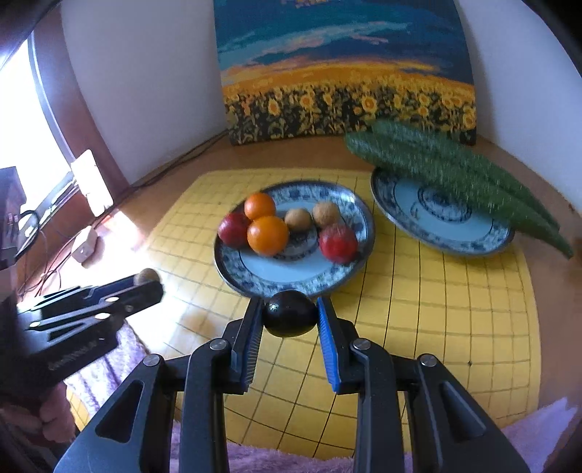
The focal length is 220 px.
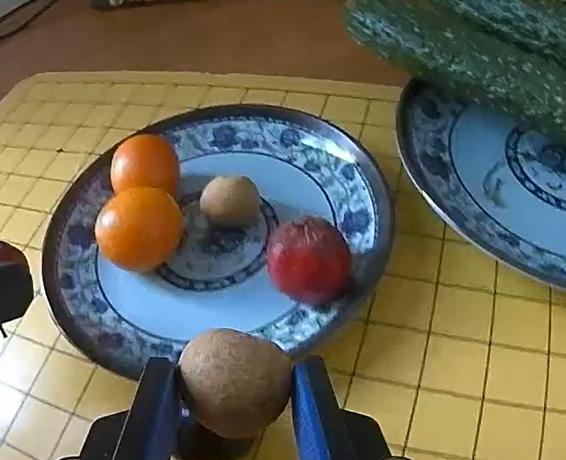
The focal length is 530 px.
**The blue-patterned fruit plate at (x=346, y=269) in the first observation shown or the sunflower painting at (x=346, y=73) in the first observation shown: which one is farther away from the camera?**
The sunflower painting.

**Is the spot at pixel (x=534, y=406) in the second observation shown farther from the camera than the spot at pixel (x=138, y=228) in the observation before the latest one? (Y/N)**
N.

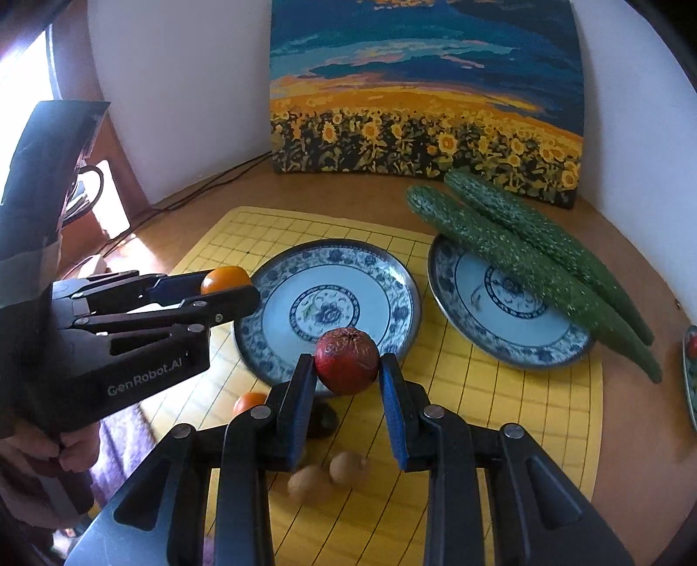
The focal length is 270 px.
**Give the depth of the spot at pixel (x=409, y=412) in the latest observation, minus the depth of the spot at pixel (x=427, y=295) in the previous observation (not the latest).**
-119 mm.

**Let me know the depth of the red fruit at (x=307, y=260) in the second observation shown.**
174 mm.

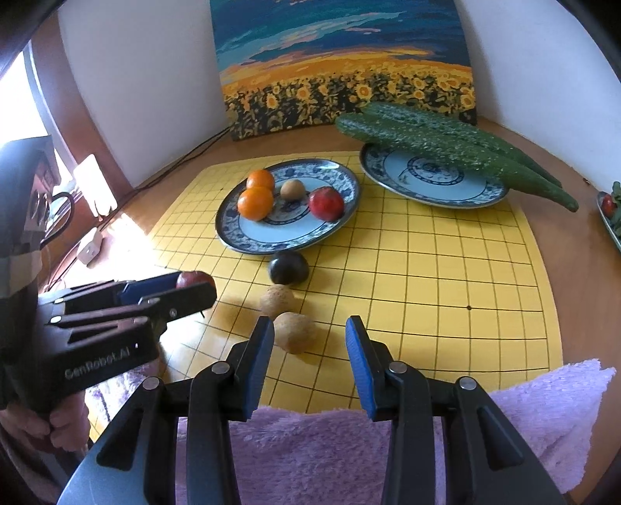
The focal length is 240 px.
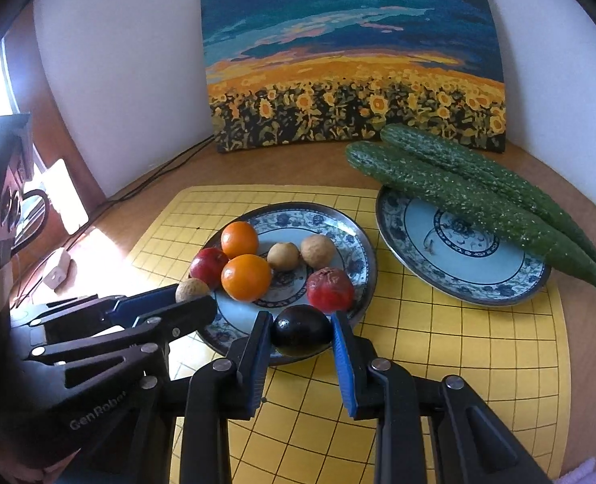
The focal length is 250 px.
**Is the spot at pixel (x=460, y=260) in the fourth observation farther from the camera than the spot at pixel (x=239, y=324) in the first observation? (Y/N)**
Y.

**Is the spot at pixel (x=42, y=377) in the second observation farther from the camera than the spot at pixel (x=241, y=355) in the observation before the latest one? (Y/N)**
Y.

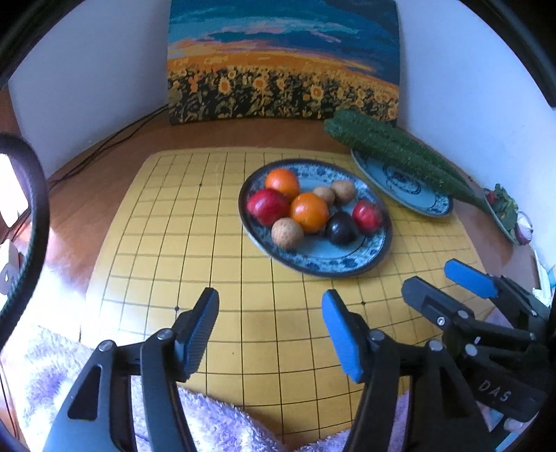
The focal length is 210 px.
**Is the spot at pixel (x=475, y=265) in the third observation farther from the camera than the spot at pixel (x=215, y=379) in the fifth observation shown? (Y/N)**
Y.

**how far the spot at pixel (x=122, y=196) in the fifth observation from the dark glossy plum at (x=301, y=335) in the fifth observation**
492 mm.

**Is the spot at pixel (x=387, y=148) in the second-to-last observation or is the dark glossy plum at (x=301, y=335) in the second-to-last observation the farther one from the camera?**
The spot at pixel (x=387, y=148) in the second-to-last observation.

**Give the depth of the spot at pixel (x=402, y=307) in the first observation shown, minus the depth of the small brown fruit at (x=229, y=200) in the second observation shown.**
-60 mm.

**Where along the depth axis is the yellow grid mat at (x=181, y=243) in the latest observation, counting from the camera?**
170 mm.

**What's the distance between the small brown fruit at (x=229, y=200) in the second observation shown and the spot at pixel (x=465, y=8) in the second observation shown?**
168 mm.

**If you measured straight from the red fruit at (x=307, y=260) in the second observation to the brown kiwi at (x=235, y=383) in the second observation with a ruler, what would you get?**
72 mm.

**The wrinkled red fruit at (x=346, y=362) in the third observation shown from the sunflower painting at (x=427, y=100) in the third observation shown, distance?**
356 mm.

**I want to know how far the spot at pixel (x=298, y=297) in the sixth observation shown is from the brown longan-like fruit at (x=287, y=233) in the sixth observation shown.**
48 mm.

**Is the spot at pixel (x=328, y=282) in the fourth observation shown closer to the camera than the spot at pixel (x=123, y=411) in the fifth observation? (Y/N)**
N.

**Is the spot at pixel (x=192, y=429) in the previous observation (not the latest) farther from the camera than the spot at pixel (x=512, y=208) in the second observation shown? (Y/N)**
N.

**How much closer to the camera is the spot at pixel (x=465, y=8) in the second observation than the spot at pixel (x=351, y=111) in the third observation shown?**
69 mm.

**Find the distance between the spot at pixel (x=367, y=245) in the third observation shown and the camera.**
239 mm.

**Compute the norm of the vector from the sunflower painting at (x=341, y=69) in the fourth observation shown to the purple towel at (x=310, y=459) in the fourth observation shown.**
492 mm.

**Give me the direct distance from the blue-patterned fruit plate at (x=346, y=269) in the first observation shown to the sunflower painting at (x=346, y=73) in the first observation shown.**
340 mm.

